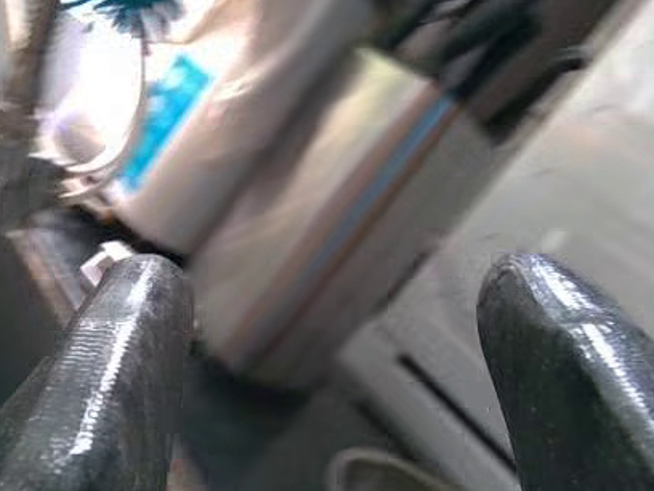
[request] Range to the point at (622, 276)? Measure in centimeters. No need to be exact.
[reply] 60 cm
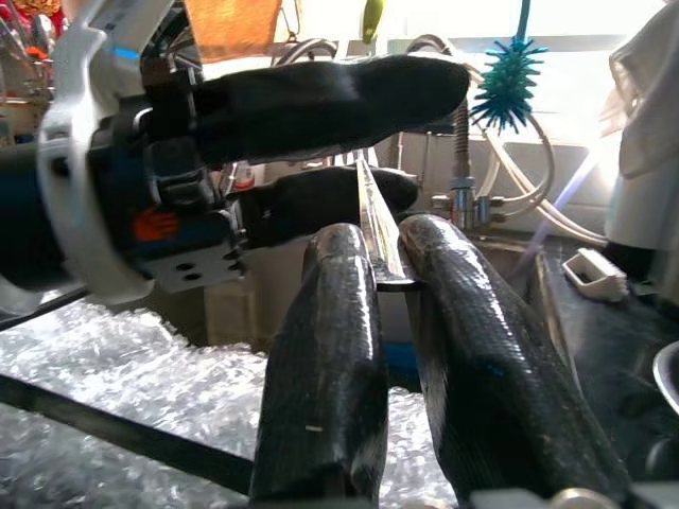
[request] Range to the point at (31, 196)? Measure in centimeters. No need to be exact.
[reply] 11 cm
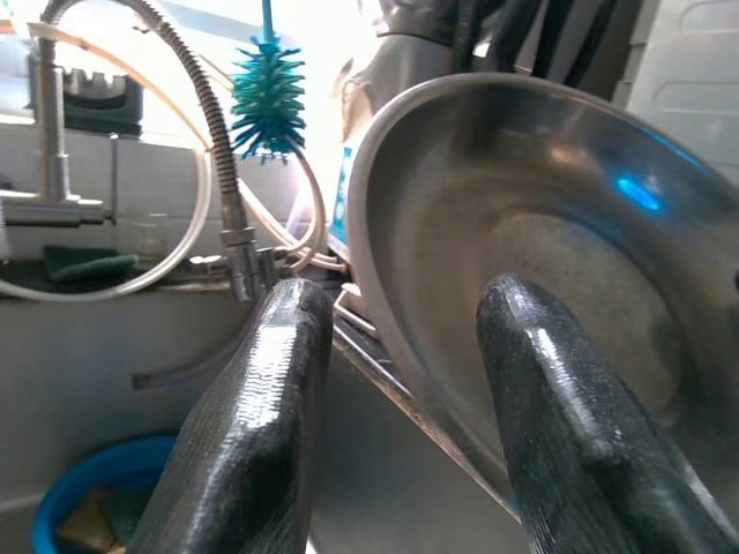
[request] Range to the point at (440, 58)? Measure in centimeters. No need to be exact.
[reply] 41 cm
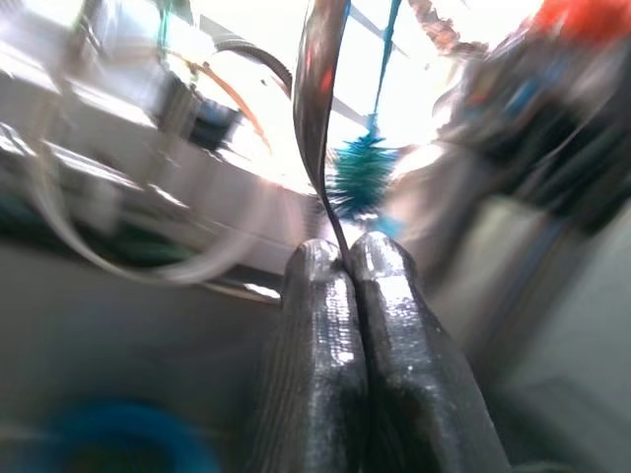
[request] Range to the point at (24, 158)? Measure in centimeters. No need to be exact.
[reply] 34 cm
